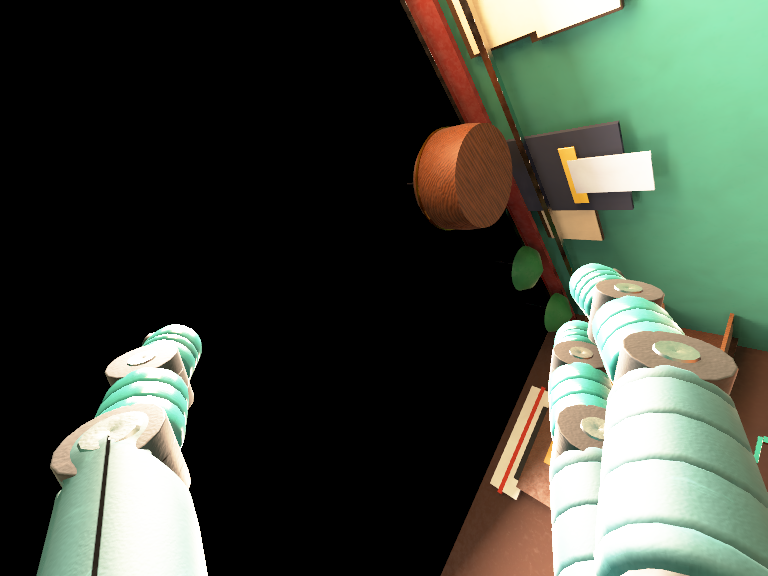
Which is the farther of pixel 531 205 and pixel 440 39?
pixel 531 205

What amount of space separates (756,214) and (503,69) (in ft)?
6.85

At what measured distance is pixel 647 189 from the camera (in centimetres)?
264.0

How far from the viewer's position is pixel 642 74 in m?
2.15

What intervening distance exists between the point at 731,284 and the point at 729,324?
1.683 feet

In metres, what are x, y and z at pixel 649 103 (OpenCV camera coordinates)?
(1.716, -1.193, 2.265)

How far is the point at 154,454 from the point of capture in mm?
72

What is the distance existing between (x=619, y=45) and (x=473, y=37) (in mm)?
894

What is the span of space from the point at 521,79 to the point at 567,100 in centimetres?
36.3

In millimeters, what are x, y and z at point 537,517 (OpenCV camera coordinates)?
(1719, 2570, 3923)

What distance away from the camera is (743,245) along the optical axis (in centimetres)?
275.8

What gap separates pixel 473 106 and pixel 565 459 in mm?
3204

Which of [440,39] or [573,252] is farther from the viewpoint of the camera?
[573,252]

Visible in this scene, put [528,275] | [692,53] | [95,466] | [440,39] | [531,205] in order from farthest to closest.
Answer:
1. [528,275]
2. [531,205]
3. [440,39]
4. [692,53]
5. [95,466]

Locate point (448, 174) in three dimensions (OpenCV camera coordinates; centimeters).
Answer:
(45.1, -79.4, 245.1)

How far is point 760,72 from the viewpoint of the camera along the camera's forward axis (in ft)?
6.13

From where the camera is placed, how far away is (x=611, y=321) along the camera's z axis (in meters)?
0.09

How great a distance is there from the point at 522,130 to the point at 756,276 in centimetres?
231.1

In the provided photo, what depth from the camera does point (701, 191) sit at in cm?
257.1

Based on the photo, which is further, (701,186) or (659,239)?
(659,239)

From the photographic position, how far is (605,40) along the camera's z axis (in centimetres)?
210.4

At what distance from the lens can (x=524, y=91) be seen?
103.60 inches

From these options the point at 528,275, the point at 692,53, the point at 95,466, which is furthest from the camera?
the point at 528,275
